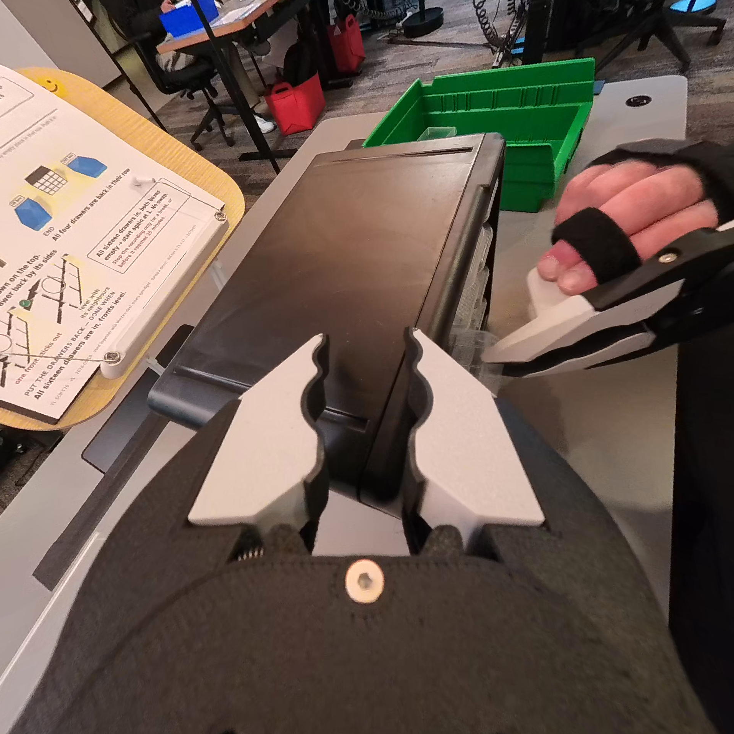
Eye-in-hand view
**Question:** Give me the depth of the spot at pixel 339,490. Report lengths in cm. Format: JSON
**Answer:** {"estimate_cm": 13.3}

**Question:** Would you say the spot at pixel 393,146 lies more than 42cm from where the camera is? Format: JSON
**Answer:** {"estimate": false}

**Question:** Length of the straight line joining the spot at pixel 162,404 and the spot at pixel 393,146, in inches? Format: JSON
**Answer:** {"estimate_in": 9.9}

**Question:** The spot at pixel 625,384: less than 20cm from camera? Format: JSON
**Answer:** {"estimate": false}

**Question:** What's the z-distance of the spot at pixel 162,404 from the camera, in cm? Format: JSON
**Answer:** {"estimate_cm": 17.7}

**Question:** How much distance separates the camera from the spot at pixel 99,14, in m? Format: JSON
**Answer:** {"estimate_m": 2.785}

